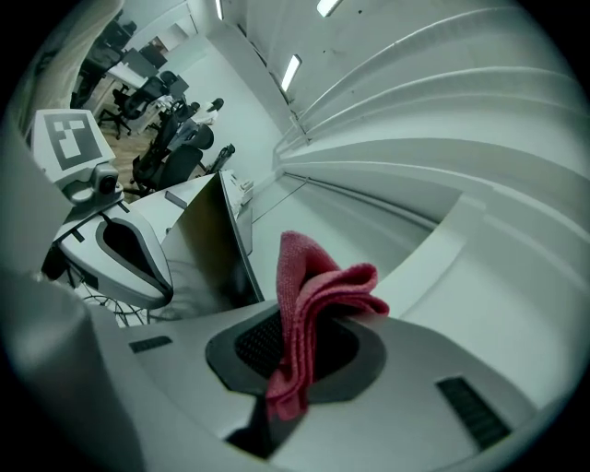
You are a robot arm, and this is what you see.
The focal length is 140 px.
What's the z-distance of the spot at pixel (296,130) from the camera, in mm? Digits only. 1716
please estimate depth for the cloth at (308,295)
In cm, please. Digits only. 8.0
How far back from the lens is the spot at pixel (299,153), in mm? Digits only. 2242
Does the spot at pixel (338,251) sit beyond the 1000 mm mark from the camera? No
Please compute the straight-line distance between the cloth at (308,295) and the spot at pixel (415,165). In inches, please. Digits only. 34.4
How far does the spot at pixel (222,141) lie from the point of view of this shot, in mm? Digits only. 3012
